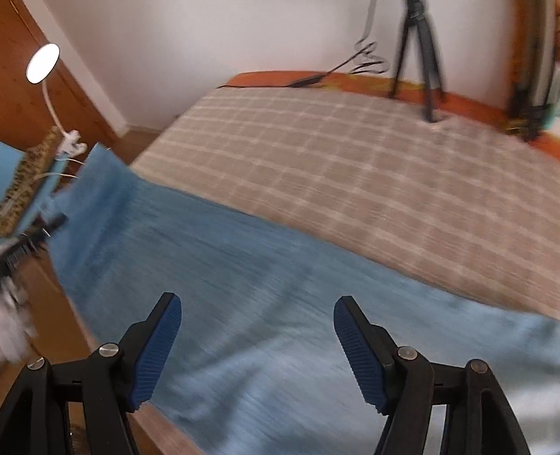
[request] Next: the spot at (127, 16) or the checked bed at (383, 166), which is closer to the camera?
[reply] the checked bed at (383, 166)
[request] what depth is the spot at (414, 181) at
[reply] 30.8 cm
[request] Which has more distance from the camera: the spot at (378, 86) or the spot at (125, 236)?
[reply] the spot at (378, 86)
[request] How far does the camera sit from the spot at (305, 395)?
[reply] 20.2 cm
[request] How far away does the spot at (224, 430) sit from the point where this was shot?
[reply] 19.6 cm
